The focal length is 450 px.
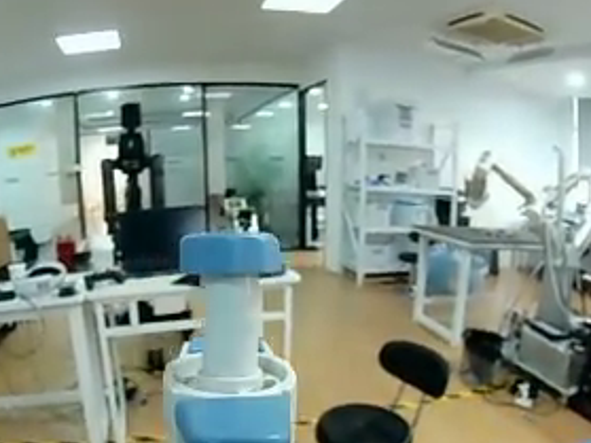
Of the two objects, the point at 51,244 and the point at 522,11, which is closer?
the point at 522,11

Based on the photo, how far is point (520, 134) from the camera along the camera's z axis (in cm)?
527.1

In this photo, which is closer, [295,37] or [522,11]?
[522,11]

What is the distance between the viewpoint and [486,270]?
16.382 feet

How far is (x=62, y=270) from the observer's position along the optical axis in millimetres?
1545

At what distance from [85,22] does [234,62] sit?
7.564 feet

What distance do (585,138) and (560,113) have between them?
1.596ft

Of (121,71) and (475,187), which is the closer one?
(475,187)

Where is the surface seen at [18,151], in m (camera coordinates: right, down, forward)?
(-3.347, -1.076, 4.839)

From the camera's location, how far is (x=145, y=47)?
4.527 meters

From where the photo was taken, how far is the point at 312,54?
17.013 ft

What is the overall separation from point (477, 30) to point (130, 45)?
3.421m

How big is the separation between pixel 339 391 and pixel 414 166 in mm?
3040

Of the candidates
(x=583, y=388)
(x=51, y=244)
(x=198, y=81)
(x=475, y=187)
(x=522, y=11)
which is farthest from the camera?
(x=198, y=81)

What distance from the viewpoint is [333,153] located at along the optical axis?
4928mm

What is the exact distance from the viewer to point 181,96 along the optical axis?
545.1 cm

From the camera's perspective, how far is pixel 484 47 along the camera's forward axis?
4208mm

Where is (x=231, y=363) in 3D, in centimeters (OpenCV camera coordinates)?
(-1.1, 2.5, 7.6)

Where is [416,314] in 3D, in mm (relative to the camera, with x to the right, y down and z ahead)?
(953, 686, 3386)

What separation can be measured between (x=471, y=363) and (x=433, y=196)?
2.661 meters

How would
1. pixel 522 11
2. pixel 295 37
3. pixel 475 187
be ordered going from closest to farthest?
pixel 475 187 < pixel 522 11 < pixel 295 37

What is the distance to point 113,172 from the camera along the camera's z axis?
9.237 ft

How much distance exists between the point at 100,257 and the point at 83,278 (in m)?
0.137
